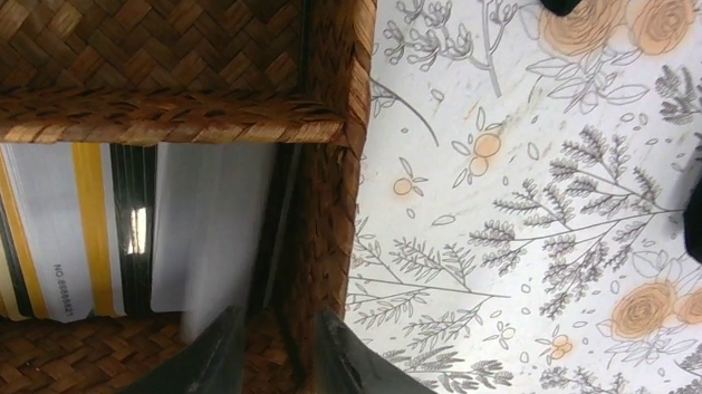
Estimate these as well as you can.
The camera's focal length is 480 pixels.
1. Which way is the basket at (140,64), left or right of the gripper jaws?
Left
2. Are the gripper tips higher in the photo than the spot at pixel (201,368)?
Yes
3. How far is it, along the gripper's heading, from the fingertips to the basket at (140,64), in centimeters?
8.9 centimeters
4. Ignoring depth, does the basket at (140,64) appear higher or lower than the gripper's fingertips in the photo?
Higher
